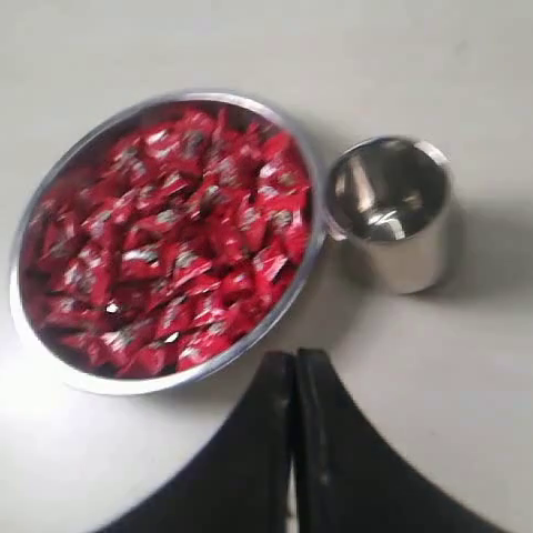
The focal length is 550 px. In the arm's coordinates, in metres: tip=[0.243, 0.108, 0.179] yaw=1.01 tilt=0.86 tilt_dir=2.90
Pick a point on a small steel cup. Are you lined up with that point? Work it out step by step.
Small steel cup: at (390, 204)
Going straight down, the gripper lands at: (413, 457)
Gap right in the picture ≈ 0.002 m
Gap up in the picture ≈ 0.137 m
Picture right, in the arm's axes = (cos(yaw), sin(yaw)) = (cos(1.01), sin(1.01)) = (0.532, 0.847)
Picture up, in the arm's axes = (-sin(yaw), cos(yaw)) = (-0.847, 0.532)
Move = gap right × picture right + gap up × picture up = 0.002 × (0.532, 0.847) + 0.137 × (-0.847, 0.532) = (-0.115, 0.075) m
Target = tip + move = (0.243, 0.108) + (-0.115, 0.075) = (0.128, 0.183) m
Distance to move = √((-0.115)² + 0.075²) = 0.137 m
Lined up (within 0.02 m)? 0.137 ≥ 0.02, so no
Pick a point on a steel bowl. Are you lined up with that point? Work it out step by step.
Steel bowl: at (247, 108)
Going straight down, the gripper lands at: (413, 457)
Gap right in the picture ≈ -0.097 m
Gap up in the picture ≈ 0.234 m
Picture right, in the arm's axes = (cos(yaw), sin(yaw)) = (cos(1.01), sin(1.01)) = (0.532, 0.847)
Picture up, in the arm's axes = (-sin(yaw), cos(yaw)) = (-0.847, 0.532)
Move = gap right × picture right + gap up × picture up = -0.097 × (0.532, 0.847) + 0.234 × (-0.847, 0.532) = (-0.250, 0.042) m
Target = tip + move = (0.243, 0.108) + (-0.250, 0.042) = (-0.007, 0.150) m
Distance to move = √((-0.250)² + 0.042²) = 0.254 m
Lined up (within 0.02 m)? 0.254 ≥ 0.02, so no
